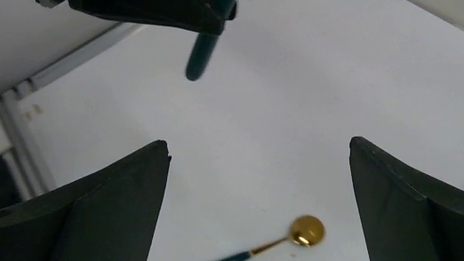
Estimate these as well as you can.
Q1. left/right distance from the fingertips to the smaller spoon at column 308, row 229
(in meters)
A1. 0.054 m right.

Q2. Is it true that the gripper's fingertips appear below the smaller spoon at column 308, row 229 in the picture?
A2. No.

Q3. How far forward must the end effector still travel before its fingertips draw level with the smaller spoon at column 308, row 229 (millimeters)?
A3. About 84 mm.

